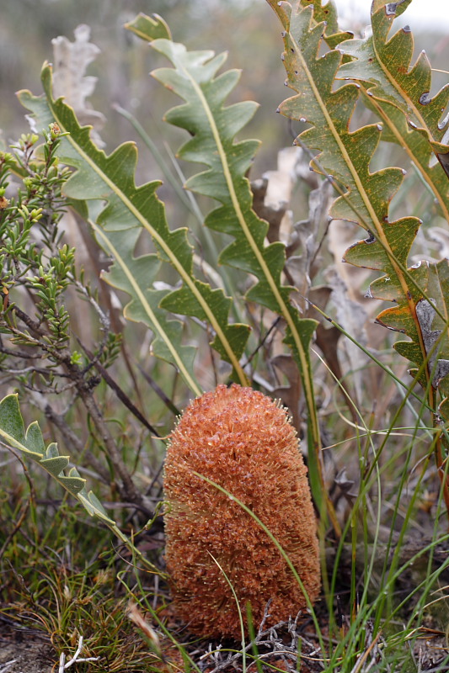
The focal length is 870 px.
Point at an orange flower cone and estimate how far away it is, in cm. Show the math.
Location: (225, 527)
Opposite edges: (232, 385), (237, 638)
Apparent size = √((237 − 232)² + (638 − 385)²) = 253 px
Real size ≈ 11.3 cm
Distance from the camera = focal length × real size ÷ apparent size = 870 × 11.3 ÷ 253 = 38.9 cm
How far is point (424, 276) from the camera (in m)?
0.414
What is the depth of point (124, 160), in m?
0.452
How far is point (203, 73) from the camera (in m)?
0.477
